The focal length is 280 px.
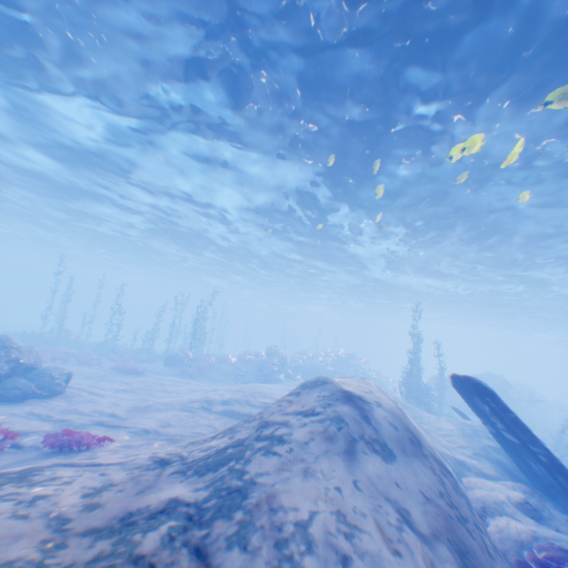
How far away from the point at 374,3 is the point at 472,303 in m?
36.0

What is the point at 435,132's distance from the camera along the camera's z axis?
10.9m

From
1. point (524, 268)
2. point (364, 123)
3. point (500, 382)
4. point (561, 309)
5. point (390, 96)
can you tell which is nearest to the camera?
point (390, 96)

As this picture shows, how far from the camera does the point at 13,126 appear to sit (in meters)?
15.3

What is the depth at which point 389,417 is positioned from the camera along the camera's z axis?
5.53 m

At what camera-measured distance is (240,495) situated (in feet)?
11.4

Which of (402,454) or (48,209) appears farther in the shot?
(48,209)

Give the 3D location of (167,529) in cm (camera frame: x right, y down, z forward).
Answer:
(-121, 254, 294)

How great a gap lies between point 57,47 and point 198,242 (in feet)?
66.3

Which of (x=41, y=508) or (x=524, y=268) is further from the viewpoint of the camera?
(x=524, y=268)

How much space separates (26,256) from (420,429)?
78511mm

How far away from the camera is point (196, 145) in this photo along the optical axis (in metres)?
14.2

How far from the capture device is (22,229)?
37.6 metres

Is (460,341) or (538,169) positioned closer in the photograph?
(538,169)

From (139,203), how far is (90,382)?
44.8 ft

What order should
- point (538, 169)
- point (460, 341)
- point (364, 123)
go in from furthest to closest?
point (460, 341)
point (538, 169)
point (364, 123)

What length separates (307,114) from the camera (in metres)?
11.1

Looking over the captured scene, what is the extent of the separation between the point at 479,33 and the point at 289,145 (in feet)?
24.1

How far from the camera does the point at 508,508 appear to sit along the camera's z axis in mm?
6723

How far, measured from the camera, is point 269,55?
9.09 metres

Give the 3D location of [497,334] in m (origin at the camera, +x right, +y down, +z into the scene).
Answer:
(40.09, 9.42, 53.34)

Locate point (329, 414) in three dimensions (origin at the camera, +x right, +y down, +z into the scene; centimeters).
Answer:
(82, 236, 512)

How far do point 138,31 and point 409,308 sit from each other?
1741 inches
